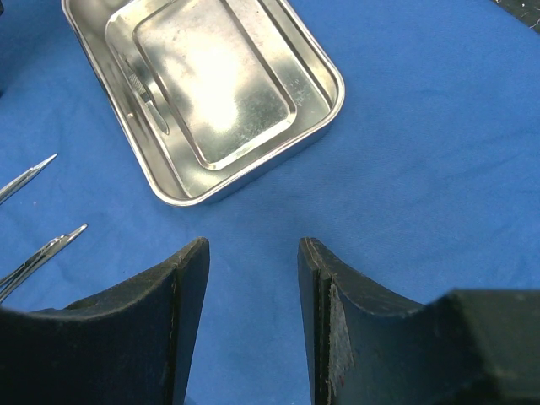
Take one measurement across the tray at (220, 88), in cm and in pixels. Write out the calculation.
Physical size: about 15.6 cm
Edges: (115, 111), (300, 20)
Size in the image = sqrt((300 - 115)^2 + (111 - 20)^2) = 206 px
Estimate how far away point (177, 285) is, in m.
0.093
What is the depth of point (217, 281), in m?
0.267
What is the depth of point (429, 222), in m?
0.247
